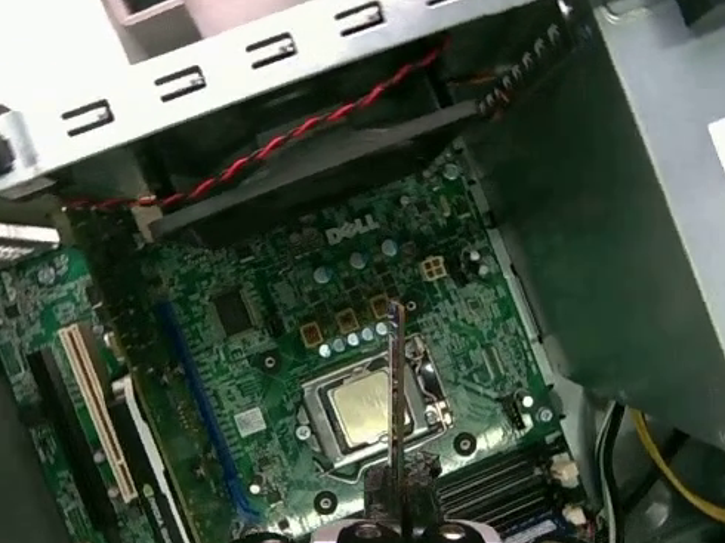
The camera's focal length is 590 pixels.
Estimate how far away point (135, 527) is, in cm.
28.2
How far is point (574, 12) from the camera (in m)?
0.165
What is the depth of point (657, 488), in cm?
31.3
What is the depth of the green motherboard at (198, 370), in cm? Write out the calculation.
Physical span ≈ 24.4 cm
Edge pixels: (30, 426), (503, 270)
Span in the image = √((503 − 30)² + (426 − 270)²) = 498 px
Depth = focal length × physical span ÷ span in the image = 590 × 24.4 ÷ 498 = 28.9 cm
